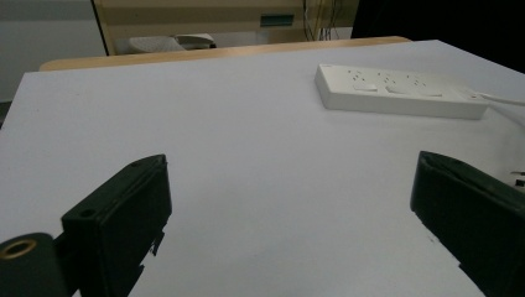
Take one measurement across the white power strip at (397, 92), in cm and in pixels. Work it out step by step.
Physical size: about 22.0 cm
Endpoints: (317, 85), (486, 100)
Size in the image = sqrt((486 - 317)^2 + (100 - 85)^2) = 170 px
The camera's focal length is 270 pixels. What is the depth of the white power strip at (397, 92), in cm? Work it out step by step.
Depth = focal length * physical size / size in the image = 270 * 22.0 / 170 = 34.9 cm
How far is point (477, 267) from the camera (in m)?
0.07
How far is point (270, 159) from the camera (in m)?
0.26
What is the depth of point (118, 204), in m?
0.06
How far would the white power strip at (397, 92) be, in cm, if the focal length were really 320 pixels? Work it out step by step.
Depth = focal length * physical size / size in the image = 320 * 22.0 / 170 = 41.4 cm
